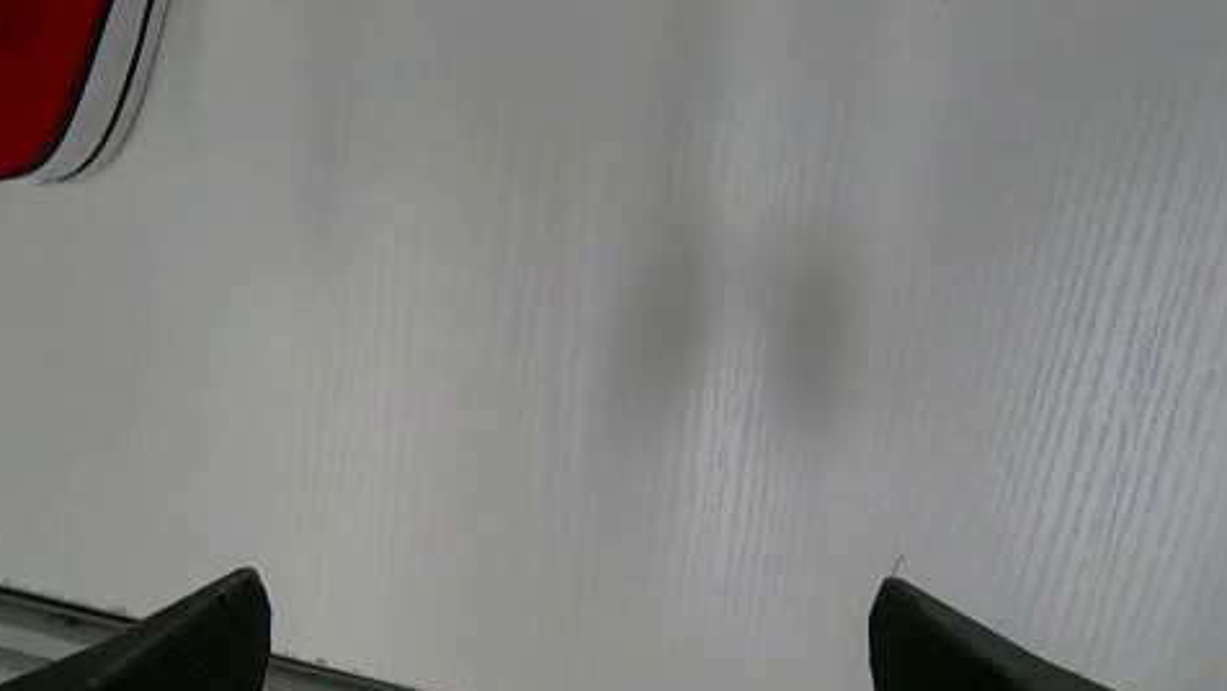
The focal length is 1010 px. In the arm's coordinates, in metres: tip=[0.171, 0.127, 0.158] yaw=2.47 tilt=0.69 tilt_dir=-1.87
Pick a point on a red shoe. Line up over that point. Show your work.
Red shoe: pixel (39, 65)
Spot straight below the gripper: (725, 417)
Gap right in the image ≈ -0.187 m
Gap up in the image ≈ 0.095 m
Image right, in the arm's axes = (cos(yaw), sin(yaw)) = (cos(2.47), sin(2.47)) = (-0.783, 0.622)
Image up, in the arm's axes = (-sin(yaw), cos(yaw)) = (-0.622, -0.783)
Move = gap right × image right + gap up × image up = -0.187 × (-0.783, 0.622) + 0.095 × (-0.622, -0.783) = (0.087, -0.191) m
Target = tip + move = (0.171, 0.127) + (0.087, -0.191) = (0.258, -0.064) m
Length of the move = √(0.087² + (-0.191)²) = 0.210 m
Already lined up (within 0.02 m)? 0.210 ≥ 0.02, so no
